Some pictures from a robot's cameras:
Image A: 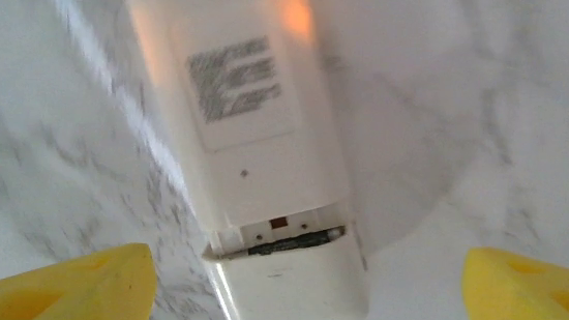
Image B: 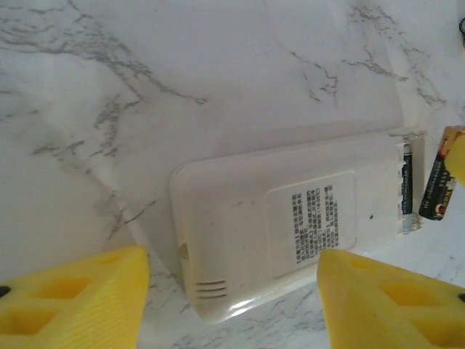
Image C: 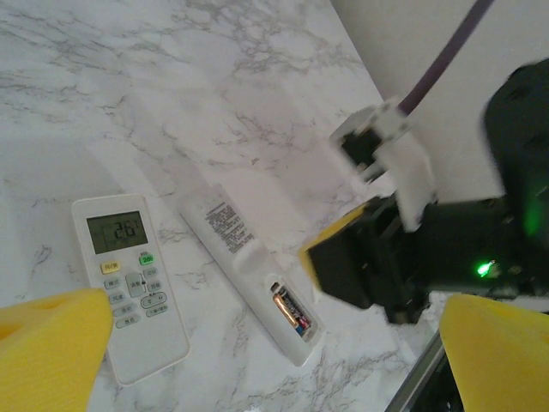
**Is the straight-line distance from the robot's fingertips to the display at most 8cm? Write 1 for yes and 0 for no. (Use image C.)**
0

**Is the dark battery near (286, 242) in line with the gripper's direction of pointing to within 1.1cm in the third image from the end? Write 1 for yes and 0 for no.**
0

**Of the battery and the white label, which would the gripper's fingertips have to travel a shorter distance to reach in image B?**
The white label

